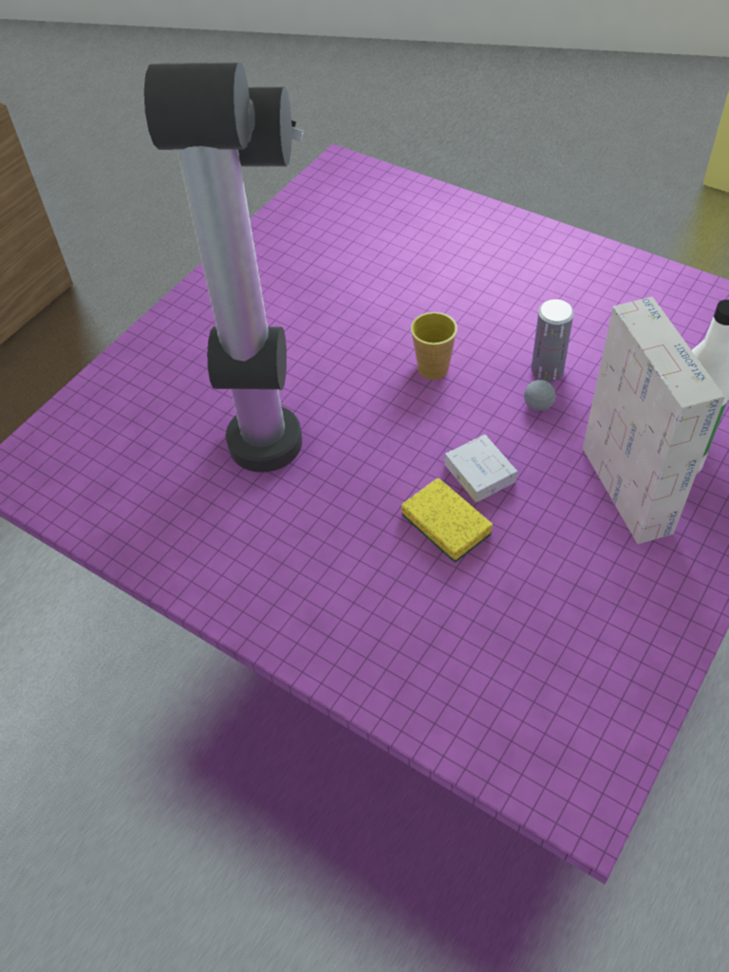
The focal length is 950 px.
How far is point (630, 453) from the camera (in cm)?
128.6
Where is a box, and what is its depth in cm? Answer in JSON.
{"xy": [649, 419], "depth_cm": 120.4}
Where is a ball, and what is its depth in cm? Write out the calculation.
Position in the image: (539, 395)
Edge pixels: (524, 395), (554, 395)
Apparent size = 554 - 524 = 30 px
Real size ≈ 4.6 cm
Distance from the camera = focal length · real size / apparent size = 950 · 4.6 / 30 = 145.7 cm
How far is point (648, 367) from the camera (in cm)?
117.0
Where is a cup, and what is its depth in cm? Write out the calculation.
Position in the image: (434, 353)
Edge pixels: (434, 312), (434, 379)
Apparent size = 379 - 312 = 67 px
Real size ≈ 10.6 cm
Distance from the camera = focal length · real size / apparent size = 950 · 10.6 / 67 = 150.3 cm
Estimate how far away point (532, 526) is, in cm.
137.0
